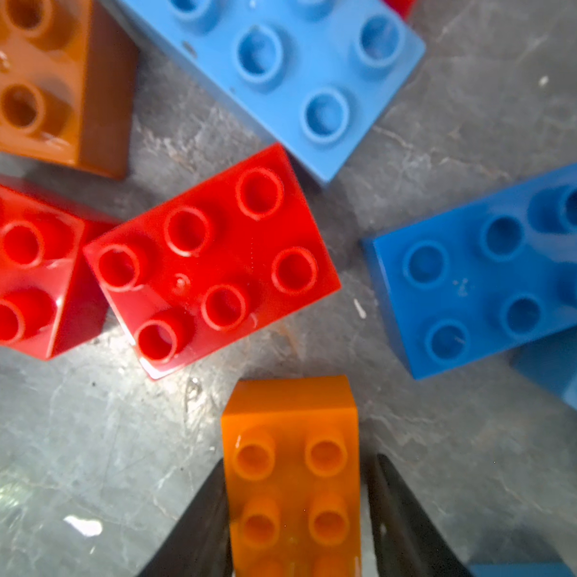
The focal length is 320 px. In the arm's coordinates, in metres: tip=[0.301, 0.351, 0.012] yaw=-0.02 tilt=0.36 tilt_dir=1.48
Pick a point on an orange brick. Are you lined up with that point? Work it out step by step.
Orange brick: pixel (291, 474)
Where the gripper would land: (306, 472)
Gap right in the picture ≈ -0.004 m
Gap up in the picture ≈ 0.011 m
Picture right, in the arm's axes = (cos(yaw), sin(yaw)) = (cos(-0.02), sin(-0.02)) = (1.000, -0.020)
Picture up, in the arm's axes = (-sin(yaw), cos(yaw)) = (0.020, 1.000)
Move = gap right × picture right + gap up × picture up = -0.004 × (1.000, -0.020) + 0.011 × (0.020, 1.000) = (-0.004, 0.011) m
New position = tip + move = (0.301, 0.351) + (-0.004, 0.011) = (0.297, 0.362) m
Distance to move = √((-0.004)² + 0.011²) = 0.012 m
Lined up (within 0.02 m)? 0.012 < 0.02, so yes
